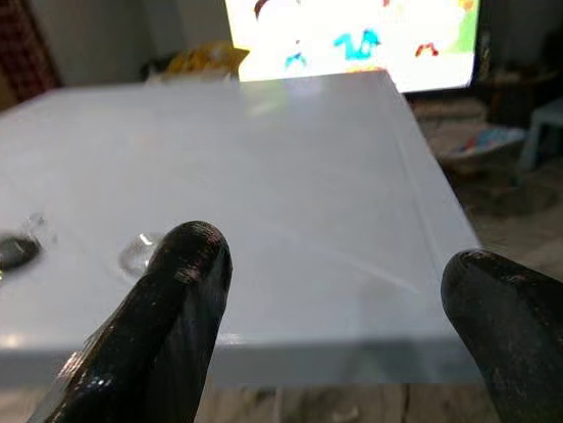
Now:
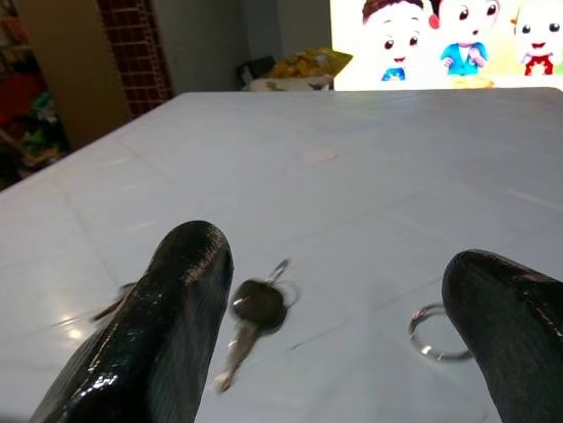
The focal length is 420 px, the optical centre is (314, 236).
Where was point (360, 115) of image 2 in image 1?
[215, 104]
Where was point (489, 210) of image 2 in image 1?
[246, 175]
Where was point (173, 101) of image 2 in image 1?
[39, 100]
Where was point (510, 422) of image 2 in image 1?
on the gripper
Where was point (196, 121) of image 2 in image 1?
[58, 119]
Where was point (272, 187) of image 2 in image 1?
[82, 172]
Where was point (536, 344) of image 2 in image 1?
on the gripper
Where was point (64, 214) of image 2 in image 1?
out of view
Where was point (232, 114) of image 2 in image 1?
[94, 111]
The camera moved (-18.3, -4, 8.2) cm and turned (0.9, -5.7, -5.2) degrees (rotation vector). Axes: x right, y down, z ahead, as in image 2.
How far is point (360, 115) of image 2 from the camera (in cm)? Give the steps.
Same point in image 1: (215, 104)
Lens distortion: small
With the camera's turn undone = (215, 104) rotated by (-0.9, 5.7, 5.2) degrees = (270, 107)
Shift in x = 270 − 360 = -90 px
Pixels from centre = 270 − 314 = -44 px
Depth = (focal length × move right − pixels from centre × move ahead) ÷ shift = (420 × (-18.3) − (-44) × 8.2) ÷ (-90) = (-7686 − (-360.8)) ÷ (-90) = -7325.2 ÷ (-90) = 81.4 cm
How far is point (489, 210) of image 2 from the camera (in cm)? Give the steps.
Same point in image 1: (246, 175)
Lens distortion: small
With the camera's turn undone = (246, 175) rotated by (-0.9, 5.7, 5.2) degrees = (294, 178)
Shift in x = 294 − 489 = -195 px
Pixels from centre = 294 − 314 = -20 px
Depth = (focal length × move right − pixels from centre × move ahead) ÷ shift = (420 × (-18.3) − (-20) × 8.2) ÷ (-195) = (-7686 − (-164)) ÷ (-195) = -7522 ÷ (-195) = 38.6 cm
